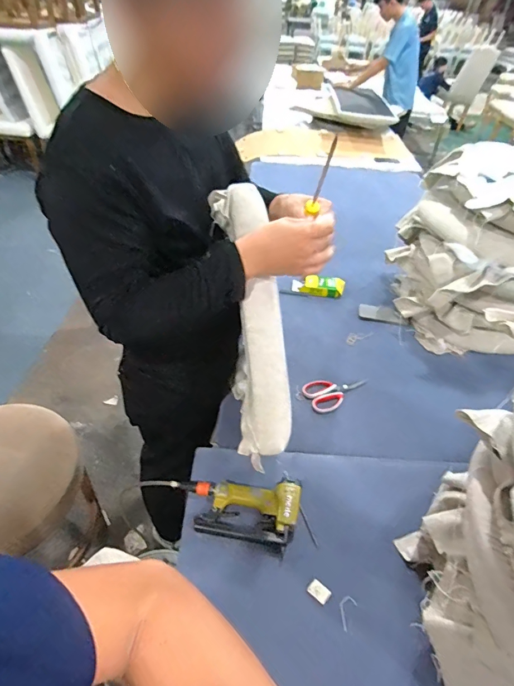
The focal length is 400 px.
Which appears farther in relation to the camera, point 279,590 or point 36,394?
point 36,394

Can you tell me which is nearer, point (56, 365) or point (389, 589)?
point (389, 589)

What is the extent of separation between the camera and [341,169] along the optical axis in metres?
2.593

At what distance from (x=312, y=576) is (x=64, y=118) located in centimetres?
85.8

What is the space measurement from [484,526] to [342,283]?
0.990 meters

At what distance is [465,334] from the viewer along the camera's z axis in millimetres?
1180

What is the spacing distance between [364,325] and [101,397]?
1.393 metres

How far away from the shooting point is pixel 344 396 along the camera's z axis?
3.499ft

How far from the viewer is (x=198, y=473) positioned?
87.7 cm

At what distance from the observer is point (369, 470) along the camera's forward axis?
3.020 ft

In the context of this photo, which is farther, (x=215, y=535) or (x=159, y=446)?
(x=159, y=446)

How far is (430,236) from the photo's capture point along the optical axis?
1167 millimetres

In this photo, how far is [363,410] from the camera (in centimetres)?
104.5

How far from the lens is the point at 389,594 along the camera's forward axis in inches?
27.83

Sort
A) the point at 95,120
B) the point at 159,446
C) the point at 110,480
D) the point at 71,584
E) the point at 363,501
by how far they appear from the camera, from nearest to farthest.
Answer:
the point at 71,584 → the point at 95,120 → the point at 363,501 → the point at 159,446 → the point at 110,480

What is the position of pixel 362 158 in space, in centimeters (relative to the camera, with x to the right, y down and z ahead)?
(69.6, -121.3, 264.9)

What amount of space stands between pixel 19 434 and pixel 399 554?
1023 millimetres

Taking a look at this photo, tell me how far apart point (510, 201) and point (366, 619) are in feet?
3.067

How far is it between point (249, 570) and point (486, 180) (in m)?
1.097

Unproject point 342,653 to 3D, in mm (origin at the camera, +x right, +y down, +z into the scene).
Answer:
(141, 511, 662)

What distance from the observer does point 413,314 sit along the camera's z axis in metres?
1.232

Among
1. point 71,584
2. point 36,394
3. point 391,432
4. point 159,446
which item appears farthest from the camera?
point 36,394

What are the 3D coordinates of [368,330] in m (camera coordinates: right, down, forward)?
(0.360, -0.040, 1.296)
